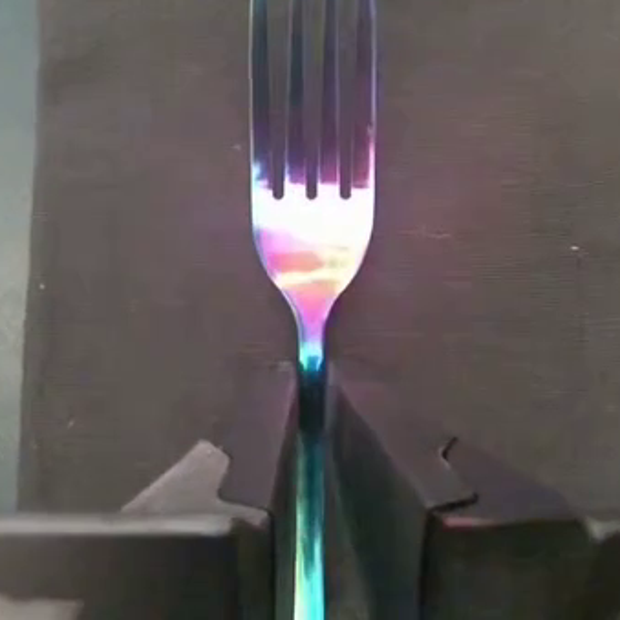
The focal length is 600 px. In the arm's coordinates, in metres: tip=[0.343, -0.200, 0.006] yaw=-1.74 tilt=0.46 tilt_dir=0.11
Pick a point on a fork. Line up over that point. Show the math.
Fork: pixel (310, 180)
Spot straight below the gripper: (325, 384)
Offset right in the picture ≈ -0.003 m
Offset up in the picture ≈ 0.039 m
Picture right, in the arm's axes = (cos(yaw), sin(yaw)) = (cos(-1.74), sin(-1.74)) = (-0.168, -0.986)
Picture up, in the arm's axes = (-sin(yaw), cos(yaw)) = (0.986, -0.168)
Move = offset right × picture right + offset up × picture up = -0.003 × (-0.168, -0.986) + 0.039 × (0.986, -0.168) = (0.039, -0.004) m
Target = tip + move = (0.343, -0.200) + (0.039, -0.004) = (0.382, -0.204) m
Length of the move = √(0.039² + (-0.004)²) = 0.039 m
Already lined up (within 0.02 m)? 0.039 ≥ 0.02, so no
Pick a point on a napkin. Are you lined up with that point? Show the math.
Napkin: pixel (485, 236)
Spot straight below the gripper: (325, 384)
Offset right in the picture ≈ 0.032 m
Offset up in the picture ≈ 0.029 m
Picture right, in the arm's axes = (cos(yaw), sin(yaw)) = (cos(-1.74), sin(-1.74)) = (-0.168, -0.986)
Picture up, in the arm's axes = (-sin(yaw), cos(yaw)) = (0.986, -0.168)
Move = offset right × picture right + offset up × picture up = 0.032 × (-0.168, -0.986) + 0.029 × (0.986, -0.168) = (0.023, -0.036) m
Target = tip + move = (0.343, -0.200) + (0.023, -0.036) = (0.366, -0.236) m
Length of the move = √(0.023² + (-0.036)²) = 0.043 m
Lined up (within 0.02 m)? 0.043 ≥ 0.02, so no
